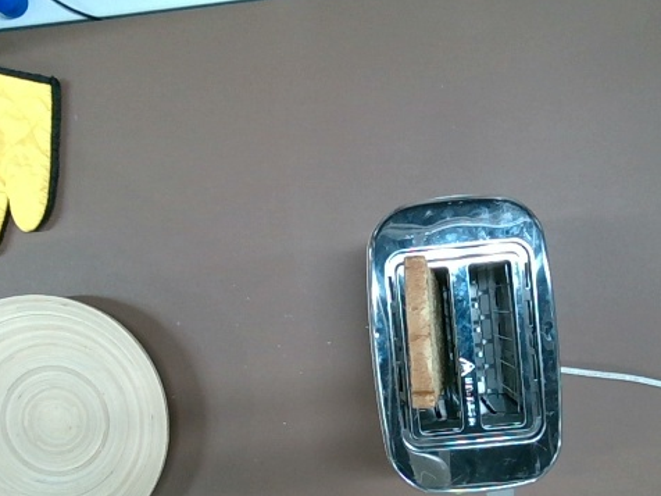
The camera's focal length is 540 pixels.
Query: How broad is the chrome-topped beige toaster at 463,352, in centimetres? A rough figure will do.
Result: 16 centimetres
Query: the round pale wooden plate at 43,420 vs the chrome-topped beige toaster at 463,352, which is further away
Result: the round pale wooden plate
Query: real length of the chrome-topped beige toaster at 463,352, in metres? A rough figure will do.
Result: 0.25 metres
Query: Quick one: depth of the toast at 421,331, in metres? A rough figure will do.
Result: 0.40 metres
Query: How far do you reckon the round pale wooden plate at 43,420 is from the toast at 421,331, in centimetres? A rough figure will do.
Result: 50 centimetres
